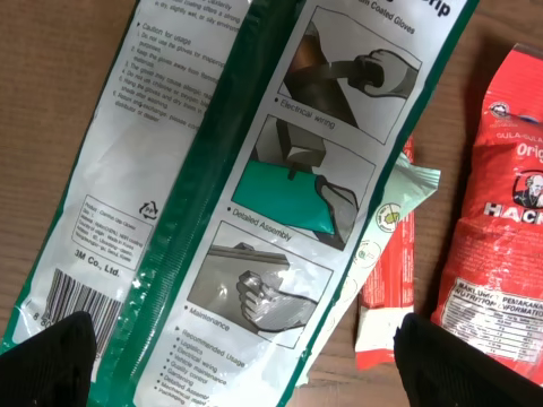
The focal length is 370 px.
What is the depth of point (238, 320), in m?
0.16
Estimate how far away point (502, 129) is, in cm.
16.4
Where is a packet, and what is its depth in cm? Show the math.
Position in the image: (178, 213)
Edges: (95, 113), (358, 237)
Apparent size = sqrt((358 - 95)^2 + (237 - 113)^2) = 291 px
True size ≈ 12.6 cm
Distance = focal length * true size / apparent size = 370 * 12.6 / 291 = 16.0 cm
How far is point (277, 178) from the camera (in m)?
0.15
